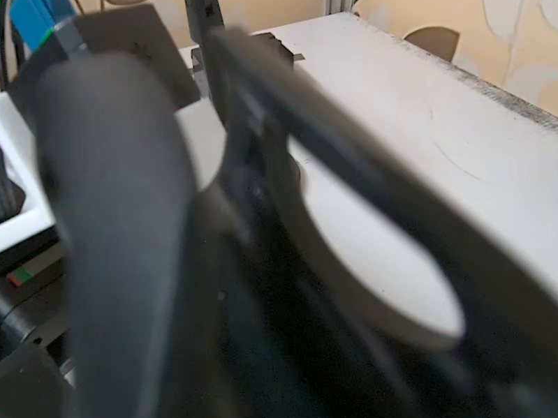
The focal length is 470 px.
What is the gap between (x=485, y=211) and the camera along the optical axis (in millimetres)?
396

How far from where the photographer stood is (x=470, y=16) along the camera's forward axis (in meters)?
0.590

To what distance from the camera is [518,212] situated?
0.394 m

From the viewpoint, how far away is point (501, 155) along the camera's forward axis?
1.497 ft

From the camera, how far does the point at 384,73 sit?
0.591 meters

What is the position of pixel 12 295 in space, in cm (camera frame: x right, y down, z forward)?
(-8.2, 2.5, 13.5)

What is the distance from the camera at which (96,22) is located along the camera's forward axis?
10.8cm

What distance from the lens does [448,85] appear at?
56.7cm

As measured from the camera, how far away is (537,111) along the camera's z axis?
1.701 ft

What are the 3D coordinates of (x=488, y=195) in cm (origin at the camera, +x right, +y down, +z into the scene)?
(17.0, -1.0, 41.0)

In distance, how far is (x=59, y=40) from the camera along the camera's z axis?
0.342 feet
